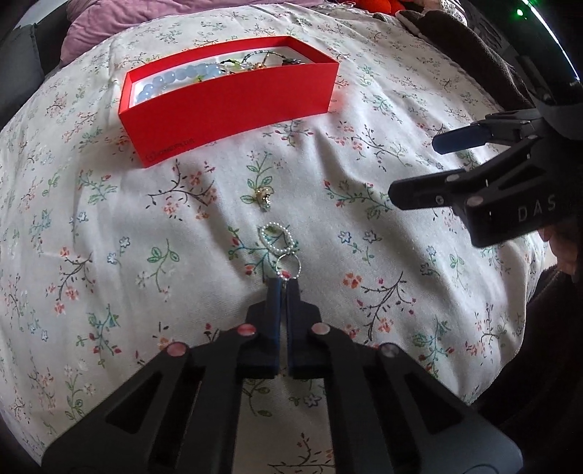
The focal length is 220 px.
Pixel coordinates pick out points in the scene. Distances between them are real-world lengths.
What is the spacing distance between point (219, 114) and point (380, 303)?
0.566ft

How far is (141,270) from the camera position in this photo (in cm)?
11.9

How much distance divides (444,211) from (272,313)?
161 millimetres

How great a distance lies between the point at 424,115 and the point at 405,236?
0.622 ft

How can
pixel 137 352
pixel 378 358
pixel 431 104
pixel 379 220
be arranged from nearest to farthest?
pixel 378 358 < pixel 137 352 < pixel 379 220 < pixel 431 104

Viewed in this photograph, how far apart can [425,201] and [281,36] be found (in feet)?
0.738

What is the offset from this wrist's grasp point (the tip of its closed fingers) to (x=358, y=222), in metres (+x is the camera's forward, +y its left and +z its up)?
(0.017, -0.053, 0.039)

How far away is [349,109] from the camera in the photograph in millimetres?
195

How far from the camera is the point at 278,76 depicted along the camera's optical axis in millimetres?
141

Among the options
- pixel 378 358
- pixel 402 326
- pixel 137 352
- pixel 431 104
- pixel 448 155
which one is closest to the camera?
pixel 378 358

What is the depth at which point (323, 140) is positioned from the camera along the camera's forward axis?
174 millimetres

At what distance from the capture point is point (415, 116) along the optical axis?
0.706 ft

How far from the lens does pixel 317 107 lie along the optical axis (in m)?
0.187

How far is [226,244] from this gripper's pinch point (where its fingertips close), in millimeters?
42

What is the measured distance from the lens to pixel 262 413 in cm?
8.9

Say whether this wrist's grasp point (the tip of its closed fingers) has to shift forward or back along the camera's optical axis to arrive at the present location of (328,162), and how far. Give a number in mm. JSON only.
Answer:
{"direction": "forward", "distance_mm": 35}

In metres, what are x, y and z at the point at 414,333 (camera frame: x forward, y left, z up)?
(0.111, -0.083, -0.065)

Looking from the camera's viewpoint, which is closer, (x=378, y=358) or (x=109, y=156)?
(x=378, y=358)

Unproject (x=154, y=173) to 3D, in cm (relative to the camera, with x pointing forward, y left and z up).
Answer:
(14.8, 9.8, 4.3)

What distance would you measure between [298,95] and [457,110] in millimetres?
285

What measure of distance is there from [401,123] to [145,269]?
0.273 metres

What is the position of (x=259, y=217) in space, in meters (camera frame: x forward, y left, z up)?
(0.143, 0.014, 0.008)

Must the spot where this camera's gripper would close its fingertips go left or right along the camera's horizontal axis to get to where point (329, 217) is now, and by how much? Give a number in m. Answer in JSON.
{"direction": "right", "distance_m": 0.032}

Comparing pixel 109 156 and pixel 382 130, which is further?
pixel 382 130

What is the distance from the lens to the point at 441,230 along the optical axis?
5.65 inches

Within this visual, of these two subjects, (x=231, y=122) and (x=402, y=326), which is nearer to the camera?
(x=402, y=326)

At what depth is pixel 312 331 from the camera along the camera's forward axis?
7.6 centimetres
